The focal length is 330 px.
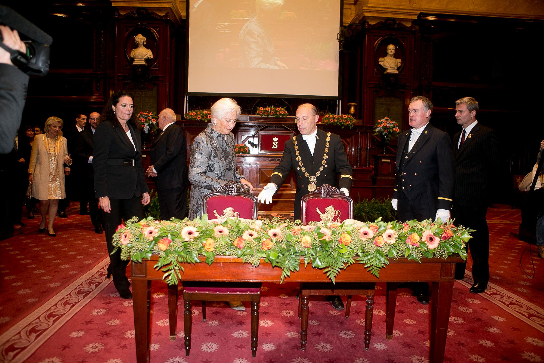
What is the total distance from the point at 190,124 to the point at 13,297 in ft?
16.0

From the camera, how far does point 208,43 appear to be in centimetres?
873

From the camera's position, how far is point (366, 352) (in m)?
2.27

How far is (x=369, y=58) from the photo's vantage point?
8.73m

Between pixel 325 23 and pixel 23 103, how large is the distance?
8.75 meters

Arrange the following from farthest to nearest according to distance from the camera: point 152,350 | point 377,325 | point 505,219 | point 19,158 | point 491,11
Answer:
point 491,11 → point 505,219 → point 19,158 → point 377,325 → point 152,350

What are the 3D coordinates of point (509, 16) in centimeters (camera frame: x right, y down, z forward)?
(658, -458, 923)

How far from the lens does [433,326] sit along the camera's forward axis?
1.88 metres

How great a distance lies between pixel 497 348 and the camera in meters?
2.33

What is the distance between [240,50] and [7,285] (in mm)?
7365

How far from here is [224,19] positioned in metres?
8.70

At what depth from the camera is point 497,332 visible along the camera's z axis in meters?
2.58

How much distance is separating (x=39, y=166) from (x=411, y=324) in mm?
5393

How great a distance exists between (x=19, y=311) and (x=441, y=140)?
376 cm

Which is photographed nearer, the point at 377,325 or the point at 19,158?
the point at 377,325

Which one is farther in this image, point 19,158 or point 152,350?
point 19,158

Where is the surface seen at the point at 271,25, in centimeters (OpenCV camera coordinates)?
(-2, -412, 879)

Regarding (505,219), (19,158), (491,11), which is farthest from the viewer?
(491,11)

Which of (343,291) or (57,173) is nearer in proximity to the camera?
(343,291)

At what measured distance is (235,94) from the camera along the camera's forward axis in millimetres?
8883

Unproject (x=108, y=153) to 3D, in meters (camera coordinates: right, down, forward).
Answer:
(-1.38, -0.24, 2.79)

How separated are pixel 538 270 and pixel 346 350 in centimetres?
333

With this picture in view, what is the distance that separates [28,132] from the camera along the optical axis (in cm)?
675
